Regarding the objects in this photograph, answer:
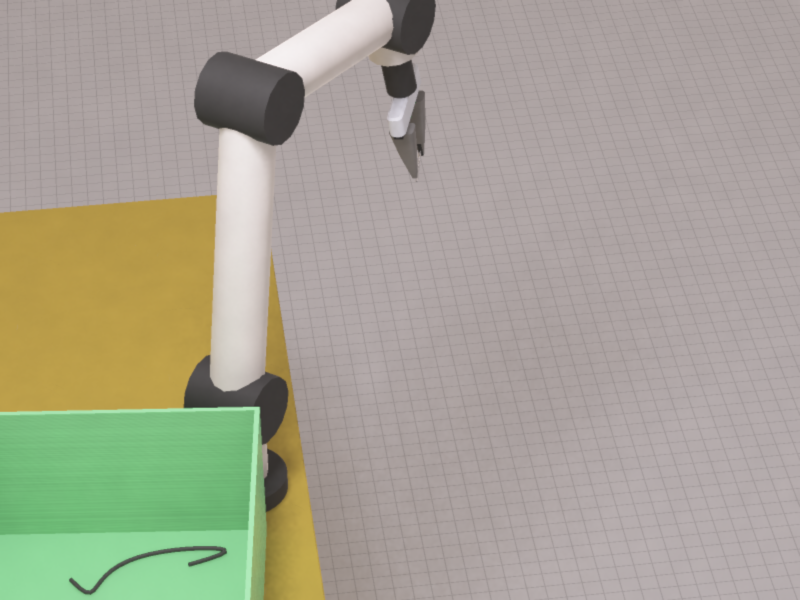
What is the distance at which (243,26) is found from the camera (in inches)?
257.01

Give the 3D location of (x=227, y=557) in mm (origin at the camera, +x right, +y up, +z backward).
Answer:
(-244, -364, -3778)

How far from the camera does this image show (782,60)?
6.36 m

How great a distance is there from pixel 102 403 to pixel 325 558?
963mm

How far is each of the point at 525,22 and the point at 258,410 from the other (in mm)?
2986

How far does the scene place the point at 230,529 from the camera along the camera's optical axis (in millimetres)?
3825

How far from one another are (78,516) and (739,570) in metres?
1.53

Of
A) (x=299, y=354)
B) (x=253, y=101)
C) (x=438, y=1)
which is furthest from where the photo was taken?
(x=438, y=1)

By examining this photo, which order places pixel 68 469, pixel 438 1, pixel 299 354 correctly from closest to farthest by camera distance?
pixel 68 469, pixel 299 354, pixel 438 1

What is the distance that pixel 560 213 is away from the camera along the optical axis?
584.2cm

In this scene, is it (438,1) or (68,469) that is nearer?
(68,469)

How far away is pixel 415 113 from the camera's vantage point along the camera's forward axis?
4070 mm

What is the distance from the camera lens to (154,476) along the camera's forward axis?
148.26 inches

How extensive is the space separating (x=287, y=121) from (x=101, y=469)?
1.885 feet

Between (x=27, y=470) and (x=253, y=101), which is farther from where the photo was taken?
(x=27, y=470)

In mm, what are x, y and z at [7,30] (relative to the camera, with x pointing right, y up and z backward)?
(-959, 658, -6530)

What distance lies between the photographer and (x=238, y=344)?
372.0 cm

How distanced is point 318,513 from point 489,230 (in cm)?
100.2

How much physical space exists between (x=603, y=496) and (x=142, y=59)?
1928 mm

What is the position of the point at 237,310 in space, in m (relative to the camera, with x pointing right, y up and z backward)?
(-0.225, -0.015, -3.696)

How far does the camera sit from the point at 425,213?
585.0 centimetres

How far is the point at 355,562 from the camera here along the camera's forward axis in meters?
4.92

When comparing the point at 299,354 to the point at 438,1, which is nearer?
the point at 299,354
